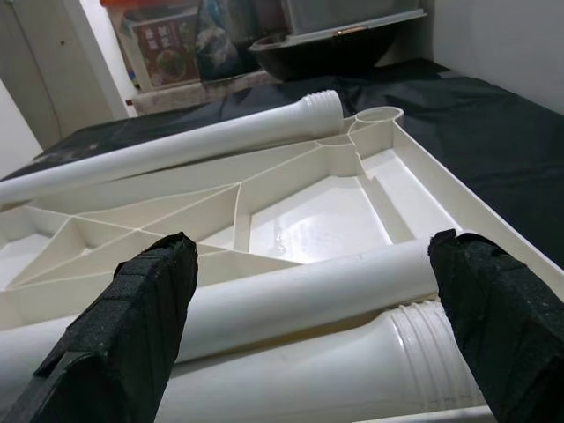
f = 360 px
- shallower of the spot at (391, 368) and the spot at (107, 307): The spot at (107, 307).
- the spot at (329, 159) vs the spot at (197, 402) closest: The spot at (197, 402).
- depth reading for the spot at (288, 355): 14 centimeters.
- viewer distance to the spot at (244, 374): 14 centimeters.
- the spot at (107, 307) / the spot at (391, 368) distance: 10 centimeters.
